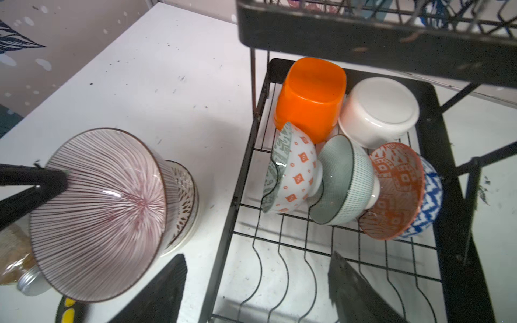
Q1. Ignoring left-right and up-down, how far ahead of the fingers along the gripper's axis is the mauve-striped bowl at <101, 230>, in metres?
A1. 0.058

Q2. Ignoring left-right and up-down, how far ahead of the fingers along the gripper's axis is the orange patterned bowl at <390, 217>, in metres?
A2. 0.128

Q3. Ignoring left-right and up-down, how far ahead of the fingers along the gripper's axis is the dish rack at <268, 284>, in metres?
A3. 0.086

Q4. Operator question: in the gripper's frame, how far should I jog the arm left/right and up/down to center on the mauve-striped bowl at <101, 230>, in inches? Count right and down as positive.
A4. [-5.5, 1.6]

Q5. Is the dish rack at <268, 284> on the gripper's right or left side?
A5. right

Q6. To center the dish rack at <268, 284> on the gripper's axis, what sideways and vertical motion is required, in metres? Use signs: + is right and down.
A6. [0.017, 0.165]

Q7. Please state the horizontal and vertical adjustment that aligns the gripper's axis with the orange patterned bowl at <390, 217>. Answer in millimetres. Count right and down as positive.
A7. [188, 94]

